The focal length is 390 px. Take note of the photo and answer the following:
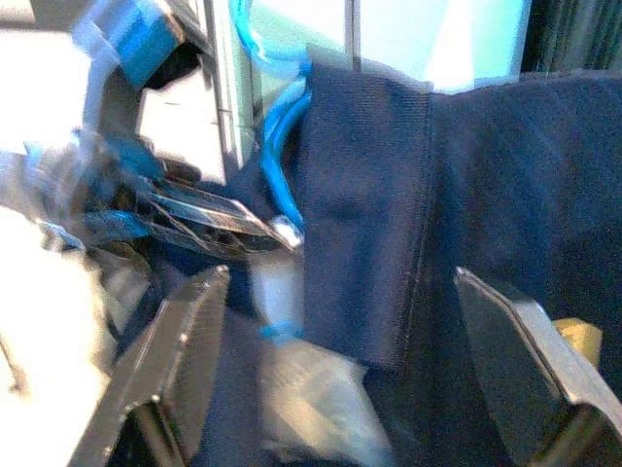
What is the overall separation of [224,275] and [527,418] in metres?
0.078

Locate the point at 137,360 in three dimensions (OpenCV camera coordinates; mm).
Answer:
(-33, 26, 75)

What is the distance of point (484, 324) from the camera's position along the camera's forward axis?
0.314 feet

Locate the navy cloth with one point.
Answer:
(466,195)

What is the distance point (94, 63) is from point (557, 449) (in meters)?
0.192

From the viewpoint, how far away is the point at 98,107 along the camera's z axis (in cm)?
16.1

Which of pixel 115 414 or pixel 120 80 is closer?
pixel 115 414

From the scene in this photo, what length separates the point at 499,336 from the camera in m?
0.088

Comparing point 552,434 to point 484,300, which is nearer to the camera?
point 552,434

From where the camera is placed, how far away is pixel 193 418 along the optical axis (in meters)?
0.083

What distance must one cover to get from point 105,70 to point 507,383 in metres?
0.178

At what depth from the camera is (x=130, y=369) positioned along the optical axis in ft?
0.241

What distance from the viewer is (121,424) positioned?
0.064 metres

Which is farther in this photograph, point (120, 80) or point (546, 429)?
point (120, 80)

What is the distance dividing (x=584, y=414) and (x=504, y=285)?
3.5cm

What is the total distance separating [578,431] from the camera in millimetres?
67

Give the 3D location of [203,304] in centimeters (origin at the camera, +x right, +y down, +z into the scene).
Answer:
(-2.4, 1.8, 9.0)

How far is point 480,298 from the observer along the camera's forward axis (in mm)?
100
